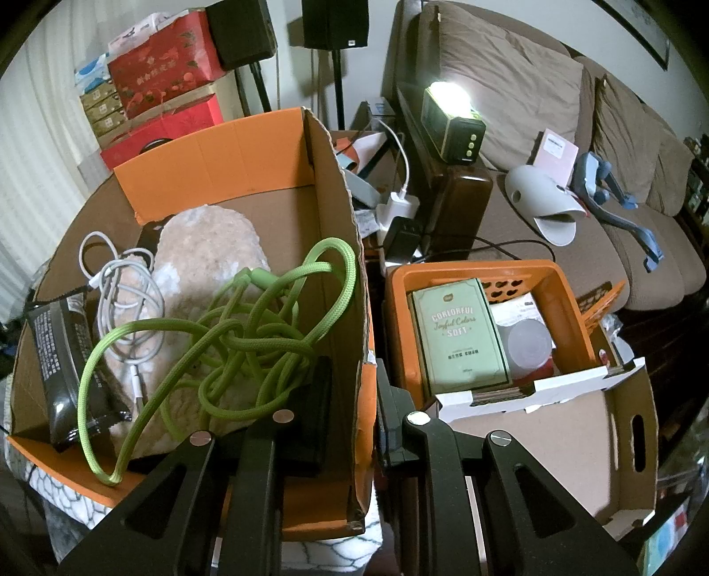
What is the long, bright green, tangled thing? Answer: A rope or cord
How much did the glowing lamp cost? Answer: Can't tell from the photo
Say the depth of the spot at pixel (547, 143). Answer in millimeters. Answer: 517
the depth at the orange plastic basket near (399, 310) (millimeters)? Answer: 272
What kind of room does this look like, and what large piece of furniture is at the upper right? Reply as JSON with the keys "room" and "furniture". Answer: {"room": "living room", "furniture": "sofa"}
